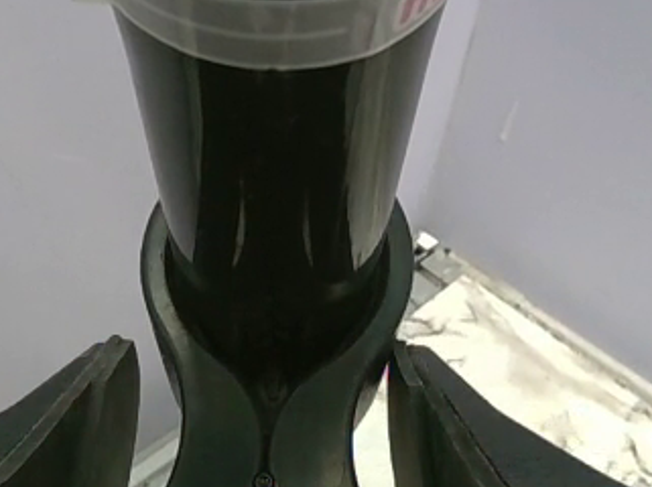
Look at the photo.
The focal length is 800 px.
* **proximity winner the spot at (437, 471) vs the spot at (604, 203):** The spot at (437, 471).
* **range to the spot at (523, 19):** 464 millimeters.
* **farther of the spot at (179, 311) and the spot at (474, 348):** The spot at (474, 348).
* **the spot at (585, 447) depth estimate:** 461 millimeters.
* **the spot at (553, 352) z-depth:** 511 millimeters.
